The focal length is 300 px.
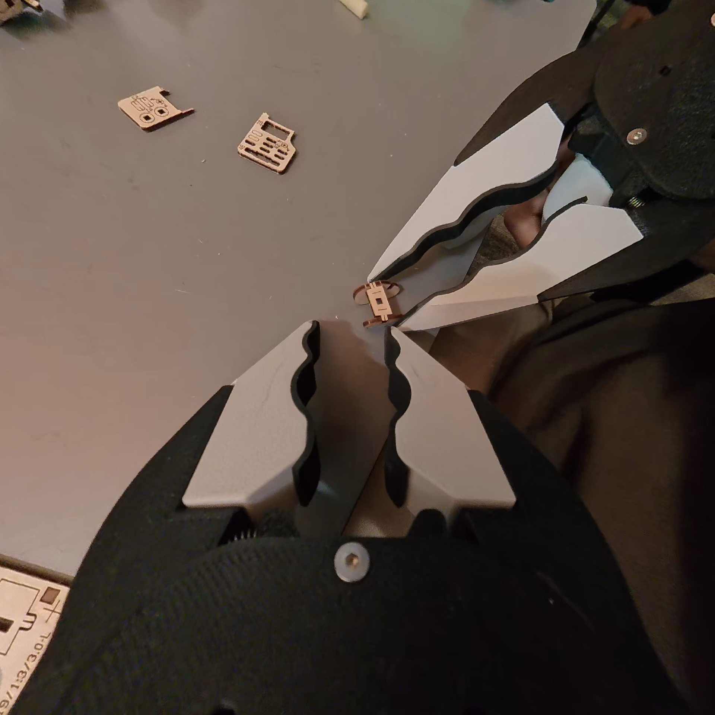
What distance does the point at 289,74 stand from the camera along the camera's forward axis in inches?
8.08

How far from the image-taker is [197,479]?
2.65 inches

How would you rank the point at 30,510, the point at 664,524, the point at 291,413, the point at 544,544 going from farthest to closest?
the point at 664,524
the point at 30,510
the point at 291,413
the point at 544,544

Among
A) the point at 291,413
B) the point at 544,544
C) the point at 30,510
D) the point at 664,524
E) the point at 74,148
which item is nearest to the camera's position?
the point at 544,544

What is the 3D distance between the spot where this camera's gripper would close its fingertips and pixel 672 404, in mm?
168

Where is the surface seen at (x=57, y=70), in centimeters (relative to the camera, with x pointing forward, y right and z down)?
(16.5, -16.5, -15.8)

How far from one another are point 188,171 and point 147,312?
8.6cm

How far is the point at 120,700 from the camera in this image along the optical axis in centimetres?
3.7

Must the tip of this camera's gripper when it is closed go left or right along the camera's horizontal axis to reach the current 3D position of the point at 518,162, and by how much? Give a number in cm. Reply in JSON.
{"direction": "right", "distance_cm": 6.8}

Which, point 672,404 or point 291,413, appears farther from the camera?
point 672,404

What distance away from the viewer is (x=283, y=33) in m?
0.216

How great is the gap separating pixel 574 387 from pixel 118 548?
218 mm

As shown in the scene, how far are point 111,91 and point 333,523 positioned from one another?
26.0 centimetres

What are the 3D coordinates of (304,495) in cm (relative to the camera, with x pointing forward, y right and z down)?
(7.3, -1.3, 3.4)

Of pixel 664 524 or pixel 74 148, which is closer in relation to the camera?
pixel 664 524

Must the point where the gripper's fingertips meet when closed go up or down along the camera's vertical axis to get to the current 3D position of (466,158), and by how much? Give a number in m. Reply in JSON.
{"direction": "up", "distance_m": 0.074}

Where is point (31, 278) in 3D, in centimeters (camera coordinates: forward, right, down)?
(13.2, -14.4, -3.5)

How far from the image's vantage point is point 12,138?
148mm

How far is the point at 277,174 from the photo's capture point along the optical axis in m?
0.179

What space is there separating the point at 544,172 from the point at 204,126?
7.31 inches

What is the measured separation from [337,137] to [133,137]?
0.117 metres

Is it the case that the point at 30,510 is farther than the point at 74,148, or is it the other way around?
the point at 74,148

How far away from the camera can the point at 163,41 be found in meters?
0.188

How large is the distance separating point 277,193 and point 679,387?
0.246 m

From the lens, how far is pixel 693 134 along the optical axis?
105mm

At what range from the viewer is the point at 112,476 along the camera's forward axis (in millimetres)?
119

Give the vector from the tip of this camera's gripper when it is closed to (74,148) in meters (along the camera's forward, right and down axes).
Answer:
(0.002, -0.146, -0.093)
